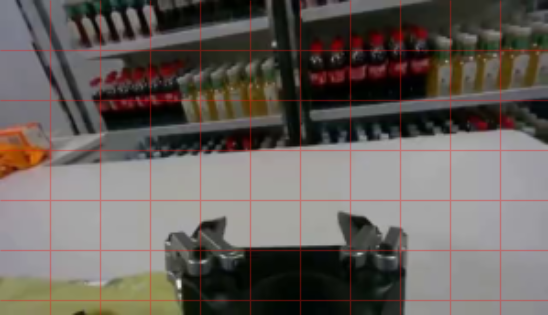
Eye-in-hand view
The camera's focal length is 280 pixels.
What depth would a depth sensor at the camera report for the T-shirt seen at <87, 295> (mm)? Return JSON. {"answer_mm": 325}
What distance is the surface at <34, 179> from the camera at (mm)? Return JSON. {"answer_mm": 707}
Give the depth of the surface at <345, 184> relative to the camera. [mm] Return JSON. {"answer_mm": 471}
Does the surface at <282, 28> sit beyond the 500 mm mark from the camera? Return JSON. {"answer": true}
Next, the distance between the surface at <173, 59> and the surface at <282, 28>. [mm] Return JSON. {"answer_mm": 722}
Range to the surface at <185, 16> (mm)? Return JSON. {"answer_mm": 1091}
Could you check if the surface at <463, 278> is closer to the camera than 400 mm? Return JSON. {"answer": true}
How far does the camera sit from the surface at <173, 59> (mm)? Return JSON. {"answer_mm": 1400}
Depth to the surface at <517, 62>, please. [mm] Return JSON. {"answer_mm": 919}
